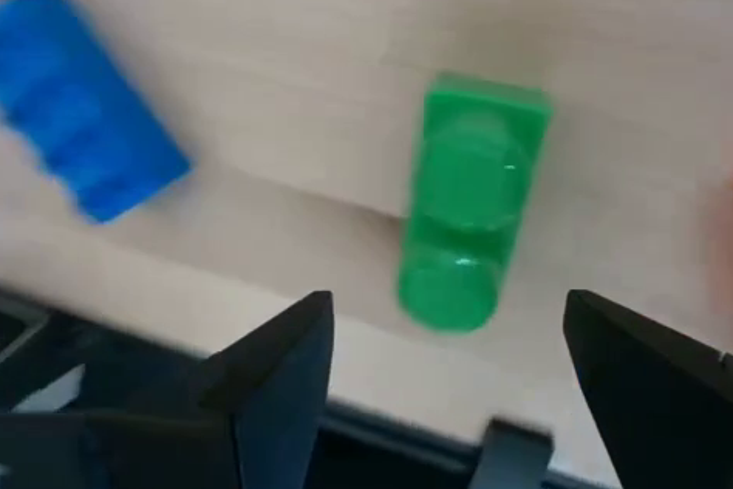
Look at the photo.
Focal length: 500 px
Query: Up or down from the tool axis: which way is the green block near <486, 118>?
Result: Up.
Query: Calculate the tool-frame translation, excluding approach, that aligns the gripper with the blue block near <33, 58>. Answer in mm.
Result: 122 millimetres to the left and 50 millimetres up.
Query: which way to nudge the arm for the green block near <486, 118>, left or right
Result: Right.
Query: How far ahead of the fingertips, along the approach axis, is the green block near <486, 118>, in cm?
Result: 3.2 centimetres.
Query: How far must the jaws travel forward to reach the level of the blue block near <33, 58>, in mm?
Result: 62 millimetres.
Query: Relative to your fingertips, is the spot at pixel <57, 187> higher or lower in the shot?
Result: Higher.
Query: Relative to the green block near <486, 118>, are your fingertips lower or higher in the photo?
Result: Lower.
